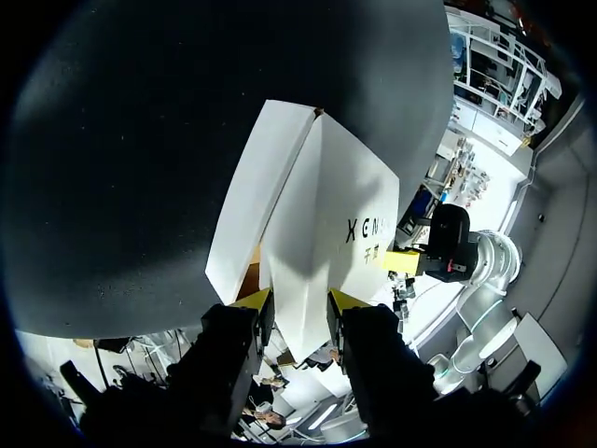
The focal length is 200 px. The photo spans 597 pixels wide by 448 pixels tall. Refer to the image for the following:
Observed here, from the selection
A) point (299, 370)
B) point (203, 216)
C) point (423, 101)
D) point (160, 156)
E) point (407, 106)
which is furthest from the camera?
point (299, 370)

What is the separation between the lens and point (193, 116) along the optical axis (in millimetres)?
81

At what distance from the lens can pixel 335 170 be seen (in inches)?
3.86

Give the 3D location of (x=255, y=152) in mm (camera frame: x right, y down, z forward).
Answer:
(-26, -38, 106)

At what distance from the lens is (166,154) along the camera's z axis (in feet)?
0.270

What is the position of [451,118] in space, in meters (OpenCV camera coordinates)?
(2.879, -1.923, 2.540)

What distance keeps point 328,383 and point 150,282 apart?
5.804m

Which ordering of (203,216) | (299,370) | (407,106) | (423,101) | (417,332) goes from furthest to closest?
(299,370), (417,332), (423,101), (407,106), (203,216)

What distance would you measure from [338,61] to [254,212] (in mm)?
131

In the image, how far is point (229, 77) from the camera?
0.264 ft

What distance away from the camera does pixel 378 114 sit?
0.626 ft

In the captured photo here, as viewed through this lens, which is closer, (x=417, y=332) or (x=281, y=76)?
(x=281, y=76)

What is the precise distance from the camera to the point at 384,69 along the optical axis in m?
0.152

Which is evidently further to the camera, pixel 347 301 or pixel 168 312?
pixel 168 312

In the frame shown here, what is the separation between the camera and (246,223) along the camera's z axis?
10.9cm

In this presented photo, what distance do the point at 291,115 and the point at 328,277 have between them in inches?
3.57

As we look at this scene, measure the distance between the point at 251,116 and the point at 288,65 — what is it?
4.2cm

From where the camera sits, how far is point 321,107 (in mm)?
135

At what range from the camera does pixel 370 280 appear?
0.596ft

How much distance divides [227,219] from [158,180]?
5.2 cm

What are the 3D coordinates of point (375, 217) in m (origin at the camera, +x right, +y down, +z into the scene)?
(0.064, -0.002, 0.160)

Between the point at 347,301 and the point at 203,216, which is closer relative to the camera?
the point at 347,301

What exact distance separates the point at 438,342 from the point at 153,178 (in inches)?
222.53
